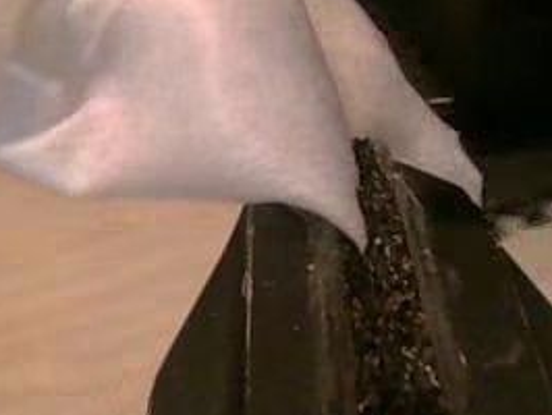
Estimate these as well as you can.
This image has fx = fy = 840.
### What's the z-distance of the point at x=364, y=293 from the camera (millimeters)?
72 mm

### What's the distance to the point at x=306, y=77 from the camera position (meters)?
0.084 m

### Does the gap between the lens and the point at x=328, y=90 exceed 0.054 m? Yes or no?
yes

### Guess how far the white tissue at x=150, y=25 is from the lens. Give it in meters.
0.087 m

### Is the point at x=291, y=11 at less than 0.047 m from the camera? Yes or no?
no

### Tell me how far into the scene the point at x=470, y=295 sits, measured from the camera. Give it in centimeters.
7.1 cm

